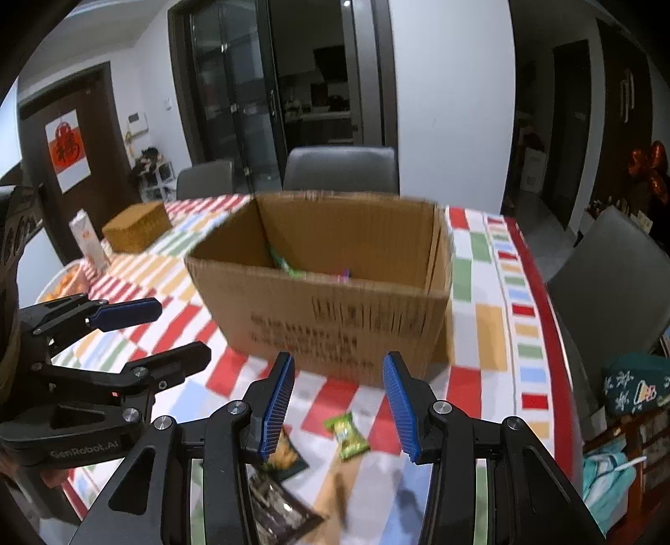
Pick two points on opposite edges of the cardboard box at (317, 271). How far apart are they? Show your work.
Actual size ~ 19.8 cm
Opposite edges: (302, 368), (330, 193)
Size in pixels = sqrt((330 - 302)**2 + (368 - 193)**2) = 177 px
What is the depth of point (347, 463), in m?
0.206
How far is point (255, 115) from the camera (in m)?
1.380
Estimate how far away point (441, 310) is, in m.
0.159
